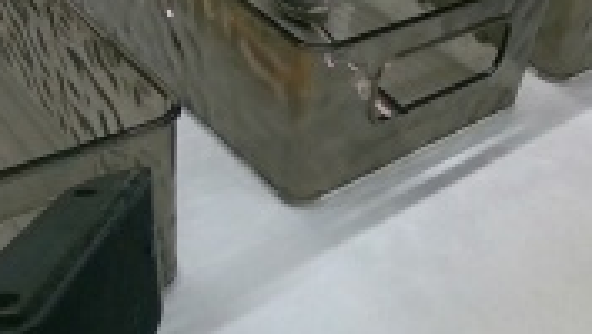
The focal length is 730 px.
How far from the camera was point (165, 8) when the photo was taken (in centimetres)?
32.5

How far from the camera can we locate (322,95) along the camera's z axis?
26.7cm

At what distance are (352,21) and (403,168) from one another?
0.13m

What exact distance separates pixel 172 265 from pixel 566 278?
0.15m

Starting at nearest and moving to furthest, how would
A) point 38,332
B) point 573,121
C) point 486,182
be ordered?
point 38,332
point 486,182
point 573,121

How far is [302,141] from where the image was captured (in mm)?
279

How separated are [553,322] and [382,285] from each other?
64 millimetres

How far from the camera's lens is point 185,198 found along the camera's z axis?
0.30 meters

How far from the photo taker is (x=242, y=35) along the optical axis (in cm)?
28.1

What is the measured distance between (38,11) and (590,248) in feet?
0.80

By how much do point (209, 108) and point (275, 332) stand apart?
0.381 ft

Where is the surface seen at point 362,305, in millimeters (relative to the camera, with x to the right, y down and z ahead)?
(25, 50, 263)

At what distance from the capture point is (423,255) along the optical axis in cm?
28.5

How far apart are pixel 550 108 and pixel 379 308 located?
17.2cm

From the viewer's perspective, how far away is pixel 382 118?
299 millimetres

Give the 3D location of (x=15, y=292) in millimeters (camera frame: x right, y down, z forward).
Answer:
(-27, 12, 72)

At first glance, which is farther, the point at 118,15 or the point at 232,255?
the point at 118,15

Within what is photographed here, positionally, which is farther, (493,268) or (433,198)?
(433,198)

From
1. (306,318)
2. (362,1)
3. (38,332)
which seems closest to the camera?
(38,332)

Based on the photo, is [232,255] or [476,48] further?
[476,48]

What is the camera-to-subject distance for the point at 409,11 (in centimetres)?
41.4

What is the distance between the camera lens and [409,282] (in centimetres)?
27.3

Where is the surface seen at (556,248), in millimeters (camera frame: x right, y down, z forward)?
(108, 34, 292)
